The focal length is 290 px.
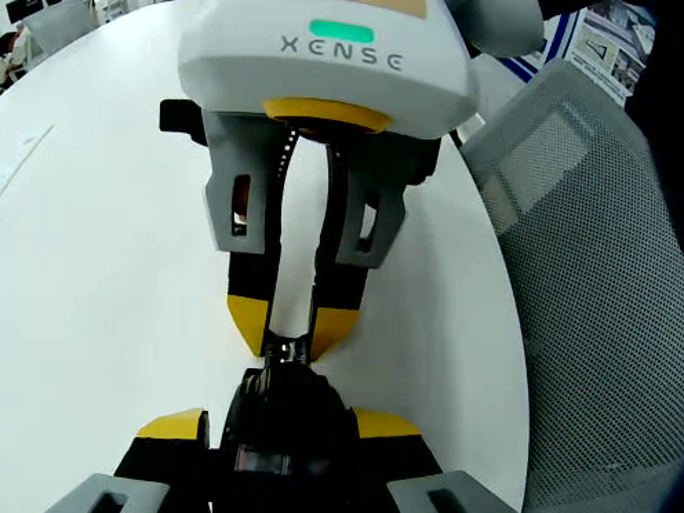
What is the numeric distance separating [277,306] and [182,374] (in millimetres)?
74

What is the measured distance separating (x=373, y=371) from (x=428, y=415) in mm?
49

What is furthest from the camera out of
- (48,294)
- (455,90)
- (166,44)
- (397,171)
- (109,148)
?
(166,44)

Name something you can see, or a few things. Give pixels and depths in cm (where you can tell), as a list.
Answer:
- black tape measure (280, 465): 6.6 cm
- grey mesh chair (584, 279)

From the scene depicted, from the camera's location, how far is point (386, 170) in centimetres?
11.5

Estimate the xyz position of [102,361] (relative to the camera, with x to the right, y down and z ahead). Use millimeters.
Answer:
(-149, 67, 131)

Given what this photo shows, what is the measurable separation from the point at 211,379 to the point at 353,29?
0.567 ft

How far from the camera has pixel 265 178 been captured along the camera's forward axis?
0.374ft

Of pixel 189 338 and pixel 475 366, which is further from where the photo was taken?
pixel 475 366

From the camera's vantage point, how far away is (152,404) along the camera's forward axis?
128 mm

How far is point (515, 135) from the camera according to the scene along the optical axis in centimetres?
28.3

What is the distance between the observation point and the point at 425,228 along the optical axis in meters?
0.248

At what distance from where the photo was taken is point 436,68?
0.135 feet

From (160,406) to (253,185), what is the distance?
0.135 metres

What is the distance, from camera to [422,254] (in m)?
0.231

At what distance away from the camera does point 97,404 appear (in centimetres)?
11.5

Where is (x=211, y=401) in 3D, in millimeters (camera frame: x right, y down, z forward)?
(-72, 84, 140)

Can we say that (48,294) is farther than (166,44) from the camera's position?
No
